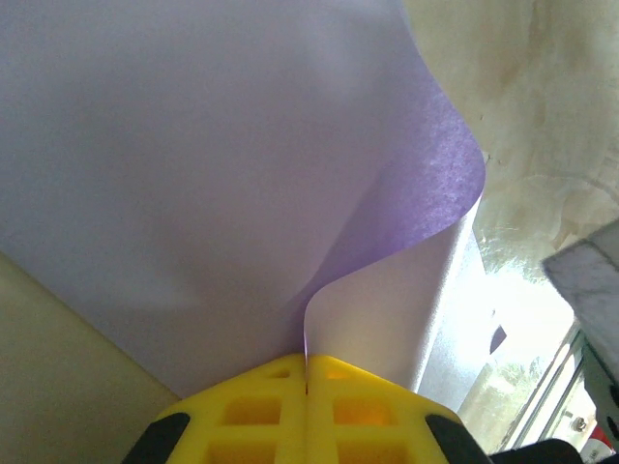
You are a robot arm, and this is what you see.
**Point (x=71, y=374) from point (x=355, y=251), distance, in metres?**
Approximately 0.066 m

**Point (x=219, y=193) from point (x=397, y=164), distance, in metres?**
Approximately 0.052 m

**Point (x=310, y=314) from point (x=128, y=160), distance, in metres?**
Approximately 0.053 m

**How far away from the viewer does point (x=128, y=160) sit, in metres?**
Approximately 0.063 m

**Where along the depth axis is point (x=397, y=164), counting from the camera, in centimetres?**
Approximately 10.2 cm

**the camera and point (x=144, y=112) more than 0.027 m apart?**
Yep

